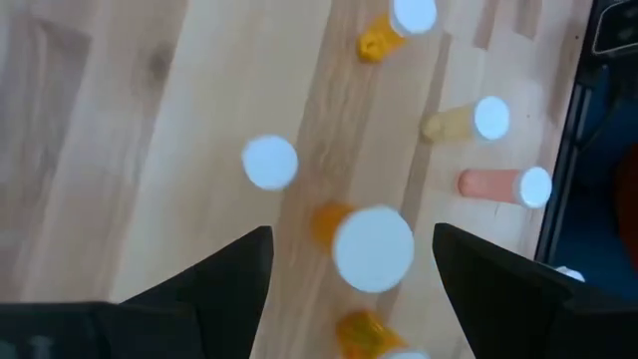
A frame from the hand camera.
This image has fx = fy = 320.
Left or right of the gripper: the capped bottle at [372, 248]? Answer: right
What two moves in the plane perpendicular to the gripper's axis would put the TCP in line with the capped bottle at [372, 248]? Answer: right by 0.6 in / down by 1.4 in
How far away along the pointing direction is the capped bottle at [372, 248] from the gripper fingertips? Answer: 2.0 in
